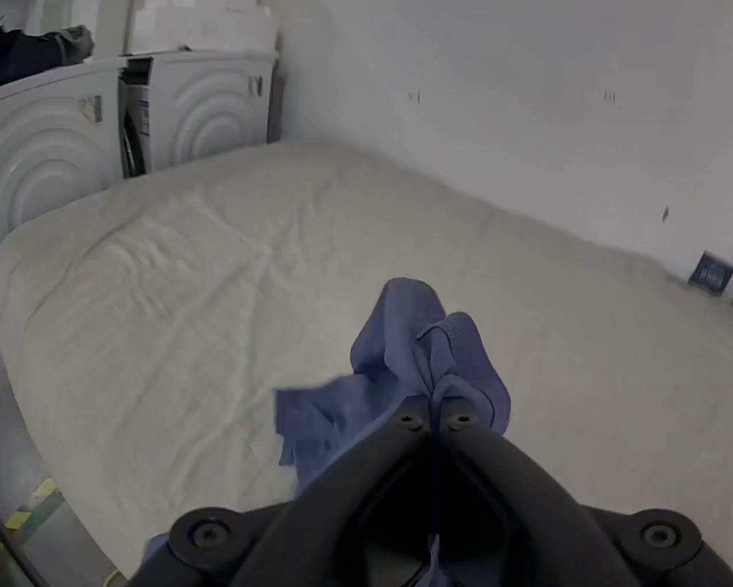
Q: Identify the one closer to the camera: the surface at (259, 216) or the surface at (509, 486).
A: The surface at (509, 486).
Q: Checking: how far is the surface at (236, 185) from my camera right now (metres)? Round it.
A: 0.78 metres.
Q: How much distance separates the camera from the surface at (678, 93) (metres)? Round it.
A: 0.55 metres.
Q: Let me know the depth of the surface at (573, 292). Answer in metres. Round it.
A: 0.61 metres.
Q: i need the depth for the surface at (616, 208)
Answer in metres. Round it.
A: 0.84 metres.
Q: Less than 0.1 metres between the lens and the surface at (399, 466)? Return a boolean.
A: True
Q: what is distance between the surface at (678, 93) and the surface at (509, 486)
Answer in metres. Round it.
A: 1.20 metres.
